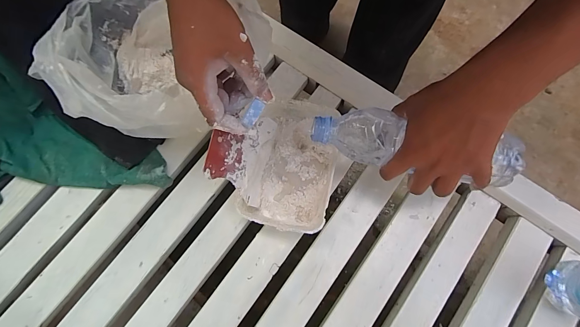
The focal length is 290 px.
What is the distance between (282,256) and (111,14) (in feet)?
1.34

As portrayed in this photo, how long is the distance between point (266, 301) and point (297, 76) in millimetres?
325

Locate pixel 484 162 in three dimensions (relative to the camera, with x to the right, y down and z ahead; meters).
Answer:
(0.187, -0.001, 0.279)

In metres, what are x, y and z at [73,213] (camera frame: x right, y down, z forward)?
(-0.302, 0.070, 0.405)

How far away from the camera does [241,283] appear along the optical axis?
37.6 cm

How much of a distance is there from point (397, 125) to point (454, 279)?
21.3cm

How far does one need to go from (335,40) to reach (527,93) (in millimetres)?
831

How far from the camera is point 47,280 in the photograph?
380mm

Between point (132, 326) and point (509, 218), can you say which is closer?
point (132, 326)

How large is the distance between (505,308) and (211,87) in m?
0.44

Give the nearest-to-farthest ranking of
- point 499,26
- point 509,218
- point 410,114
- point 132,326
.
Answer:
point 410,114, point 132,326, point 509,218, point 499,26

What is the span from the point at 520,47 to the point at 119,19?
18.62 inches

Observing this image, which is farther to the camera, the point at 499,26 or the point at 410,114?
the point at 499,26

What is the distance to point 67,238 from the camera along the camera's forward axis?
0.40 metres

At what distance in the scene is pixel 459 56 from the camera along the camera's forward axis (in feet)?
2.96

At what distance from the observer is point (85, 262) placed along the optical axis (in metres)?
0.39

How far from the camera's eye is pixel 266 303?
37.0cm

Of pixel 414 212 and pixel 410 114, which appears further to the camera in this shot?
pixel 414 212

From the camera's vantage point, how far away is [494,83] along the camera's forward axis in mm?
232

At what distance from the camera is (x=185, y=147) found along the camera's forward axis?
1.390 feet

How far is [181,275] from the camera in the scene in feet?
1.24

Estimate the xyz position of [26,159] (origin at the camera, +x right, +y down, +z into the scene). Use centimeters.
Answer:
(-36.8, -0.5, 40.6)

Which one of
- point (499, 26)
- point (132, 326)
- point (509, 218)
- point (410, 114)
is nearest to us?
point (410, 114)
